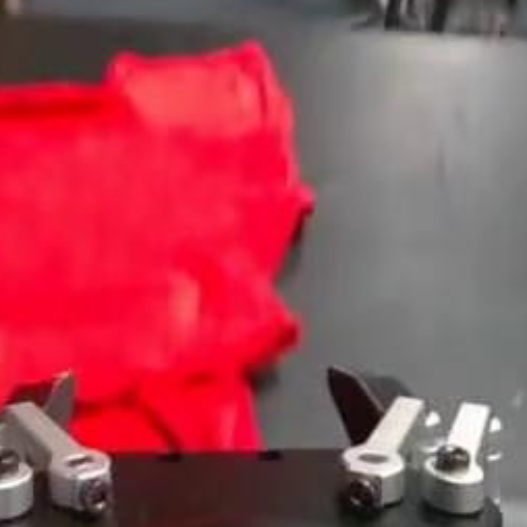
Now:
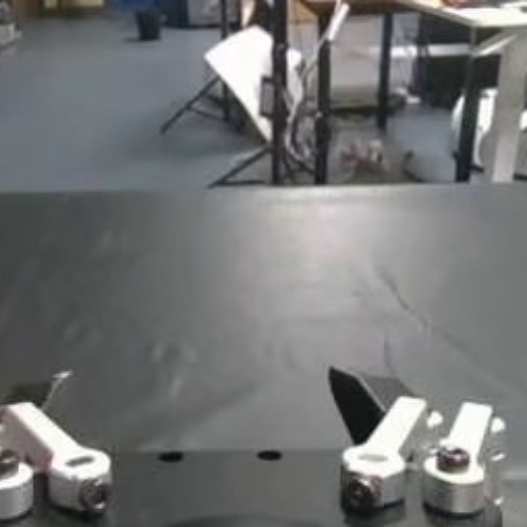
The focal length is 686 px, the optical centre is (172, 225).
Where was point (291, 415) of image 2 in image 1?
[351, 200]
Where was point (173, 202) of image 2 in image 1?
[277, 35]
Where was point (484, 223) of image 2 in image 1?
out of view
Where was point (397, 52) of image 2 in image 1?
out of view
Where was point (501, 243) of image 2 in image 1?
out of view
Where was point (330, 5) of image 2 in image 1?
out of view
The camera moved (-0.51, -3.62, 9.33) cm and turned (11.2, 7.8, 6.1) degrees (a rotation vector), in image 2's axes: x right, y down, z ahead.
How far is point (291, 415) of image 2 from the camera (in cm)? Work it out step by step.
Same point in image 1: (351, 200)
Lens distortion: small
With the camera's turn undone = (351, 200) rotated by (-11.2, -7.8, -6.1) degrees = (259, 320)
Disparity in y = 320 − 415 = -95 px
Pixels from centre = 320 − 225 = 95 px
Depth = (focal length × move down − pixels from centre × move ahead) ÷ disparity = (686 × (-3.62) − 95 × 9.33) ÷ (-95) = (-2483.32 − 886.35) ÷ (-95) = -3369.67 ÷ (-95) = 35.5 cm
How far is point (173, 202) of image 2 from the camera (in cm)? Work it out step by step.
Same point in image 1: (277, 35)
Lens distortion: small
With the camera's turn undone = (277, 35) rotated by (-11.2, -7.8, -6.1) degrees = (168, 170)
Disparity in y = 170 − 202 = -32 px
Pixels from centre = 170 − 225 = -55 px
Depth = (focal length × move down − pixels from centre × move ahead) ÷ disparity = (686 × (-3.62) − (-55) × 9.33) ÷ (-32) = (-2483.32 − (-513.15)) ÷ (-32) = -1970.17 ÷ (-32) = 61.6 cm
